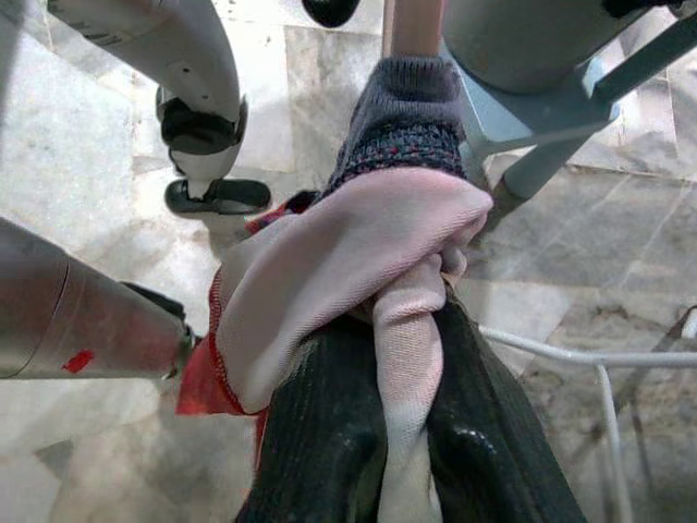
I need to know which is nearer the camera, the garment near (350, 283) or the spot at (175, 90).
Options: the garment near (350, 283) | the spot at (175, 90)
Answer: the garment near (350, 283)
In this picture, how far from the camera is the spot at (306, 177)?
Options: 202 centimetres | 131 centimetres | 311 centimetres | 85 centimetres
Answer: 85 centimetres
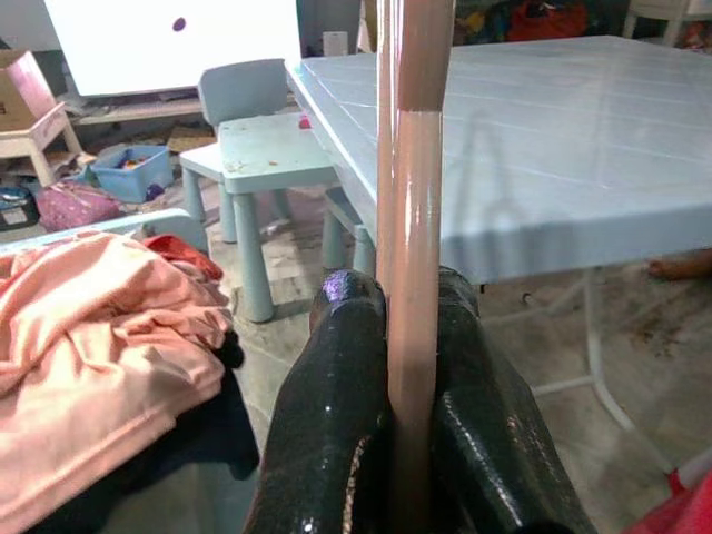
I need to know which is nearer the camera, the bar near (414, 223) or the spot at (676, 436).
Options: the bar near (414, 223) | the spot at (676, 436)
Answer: the bar near (414, 223)
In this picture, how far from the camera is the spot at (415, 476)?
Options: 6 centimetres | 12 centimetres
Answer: 6 centimetres
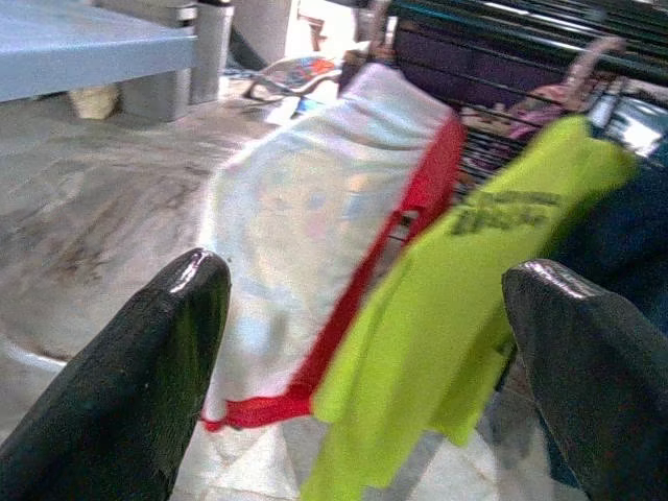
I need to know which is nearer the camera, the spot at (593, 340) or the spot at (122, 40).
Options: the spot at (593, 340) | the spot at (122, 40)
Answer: the spot at (593, 340)
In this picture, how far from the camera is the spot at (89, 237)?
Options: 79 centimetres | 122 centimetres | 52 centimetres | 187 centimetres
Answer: 122 centimetres
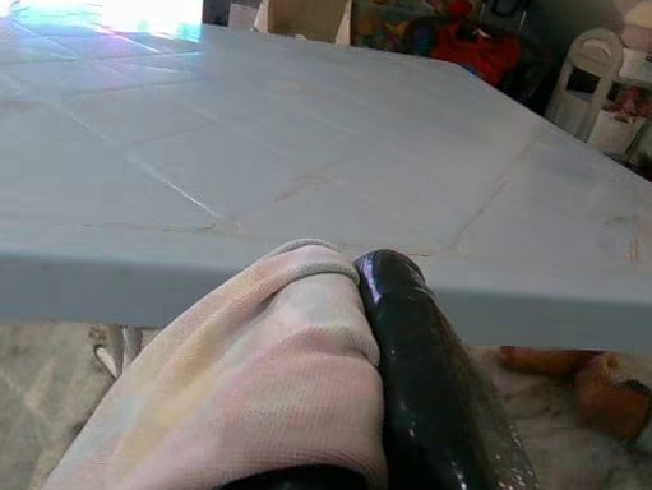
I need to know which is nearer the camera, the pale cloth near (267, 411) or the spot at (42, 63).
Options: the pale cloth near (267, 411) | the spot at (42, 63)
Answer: the pale cloth near (267, 411)
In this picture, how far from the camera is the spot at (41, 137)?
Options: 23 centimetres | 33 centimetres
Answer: 33 centimetres
